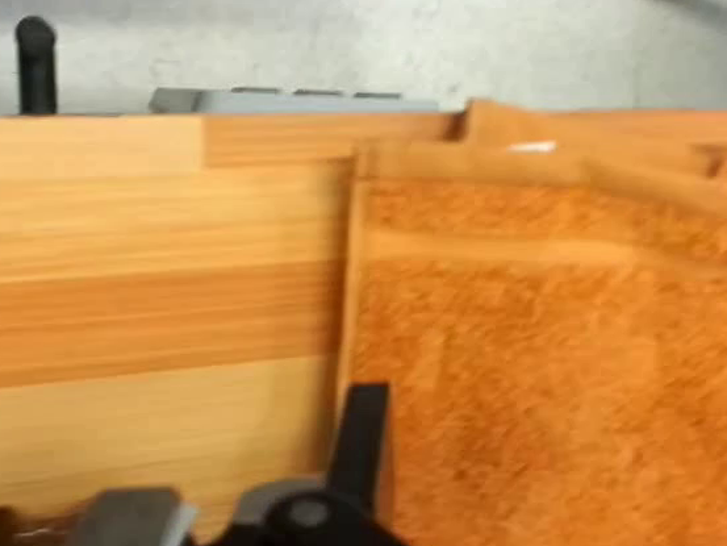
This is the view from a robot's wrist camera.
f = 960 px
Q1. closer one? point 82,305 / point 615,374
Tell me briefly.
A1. Point 82,305, by the look of it.

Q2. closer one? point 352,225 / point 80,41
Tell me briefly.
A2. Point 352,225, by the look of it.

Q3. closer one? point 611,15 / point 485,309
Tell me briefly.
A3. Point 485,309, by the look of it.

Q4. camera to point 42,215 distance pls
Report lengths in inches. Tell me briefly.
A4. Roughly 11.2in from the viewpoint.

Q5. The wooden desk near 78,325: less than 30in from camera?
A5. yes

